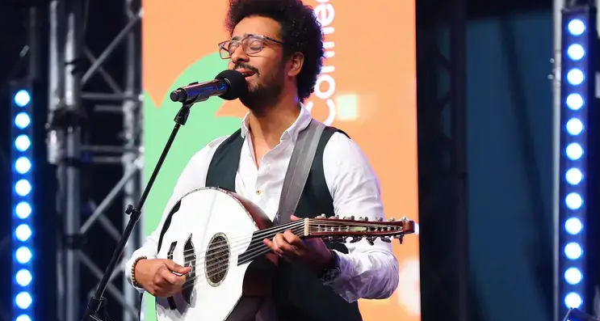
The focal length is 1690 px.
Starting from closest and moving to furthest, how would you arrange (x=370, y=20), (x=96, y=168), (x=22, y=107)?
(x=370, y=20) < (x=22, y=107) < (x=96, y=168)

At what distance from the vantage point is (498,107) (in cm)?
1042

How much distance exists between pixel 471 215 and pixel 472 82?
0.84 metres

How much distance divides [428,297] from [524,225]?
0.74 m

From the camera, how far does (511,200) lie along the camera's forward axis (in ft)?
33.7

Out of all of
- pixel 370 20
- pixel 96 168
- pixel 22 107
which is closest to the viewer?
pixel 370 20

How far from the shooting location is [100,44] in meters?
12.4

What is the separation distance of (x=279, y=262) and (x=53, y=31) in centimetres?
553

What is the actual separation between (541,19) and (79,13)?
9.54ft

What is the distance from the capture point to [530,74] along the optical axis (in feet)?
33.8

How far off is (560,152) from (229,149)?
244 centimetres

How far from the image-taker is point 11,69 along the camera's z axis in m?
11.2

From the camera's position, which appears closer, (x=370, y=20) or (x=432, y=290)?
(x=370, y=20)

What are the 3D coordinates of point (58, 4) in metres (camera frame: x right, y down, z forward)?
(-1.53, -0.99, 10.75)

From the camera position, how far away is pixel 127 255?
11.3 metres

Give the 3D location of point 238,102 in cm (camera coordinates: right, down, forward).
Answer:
(-33, -31, 909)

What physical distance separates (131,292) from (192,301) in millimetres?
5529

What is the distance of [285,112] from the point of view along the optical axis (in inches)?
248

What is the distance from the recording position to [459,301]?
32.1 feet

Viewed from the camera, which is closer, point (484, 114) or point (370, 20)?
point (370, 20)

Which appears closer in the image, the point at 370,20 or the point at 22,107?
the point at 370,20

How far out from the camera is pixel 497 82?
10.5 meters

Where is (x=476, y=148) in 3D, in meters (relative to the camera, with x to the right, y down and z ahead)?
(1.09, -0.07, 10.46)
